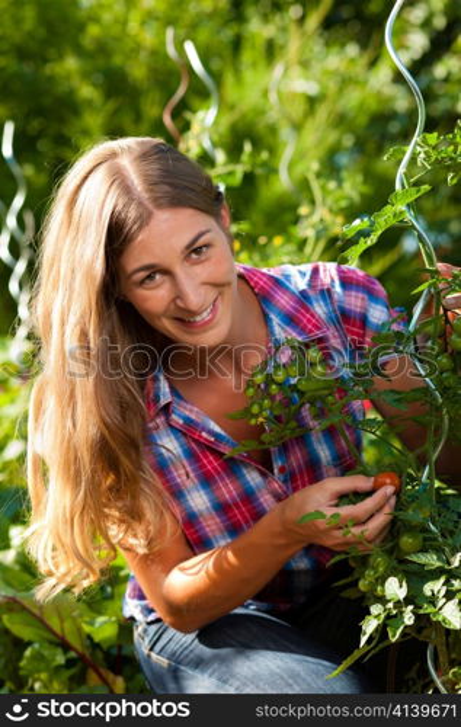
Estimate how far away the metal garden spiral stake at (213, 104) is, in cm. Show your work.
Endpoints: (193, 43), (214, 162)
Actual size ≈ 19.3 cm
Size in pixels = √((214 - 193)² + (162 - 43)²) = 121 px
Focal length ≈ 1710 px
Distance from the camera = focal length × actual size / size in pixels = 1710 × 19.3 / 121 = 272.8 cm
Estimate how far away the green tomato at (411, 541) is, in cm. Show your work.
Endpoints: (398, 543), (423, 543)
Actual size ≈ 2.6 cm
Size in pixels = 423 - 398 = 25 px
Distance from the camera = focal length × actual size / size in pixels = 1710 × 2.6 / 25 = 177.8 cm
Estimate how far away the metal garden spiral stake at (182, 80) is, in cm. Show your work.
Endpoints: (174, 29), (170, 135)
Actual size ≈ 16.8 cm
Size in pixels = √((174 - 170)² + (135 - 29)²) = 106 px
Distance from the camera = focal length × actual size / size in pixels = 1710 × 16.8 / 106 = 271.0 cm
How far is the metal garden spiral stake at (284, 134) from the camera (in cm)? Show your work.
Endpoints: (276, 64), (292, 191)
Actual size ≈ 21.3 cm
Size in pixels = √((292 - 276)² + (191 - 64)²) = 128 px
Distance from the camera = focal length × actual size / size in pixels = 1710 × 21.3 / 128 = 284.6 cm
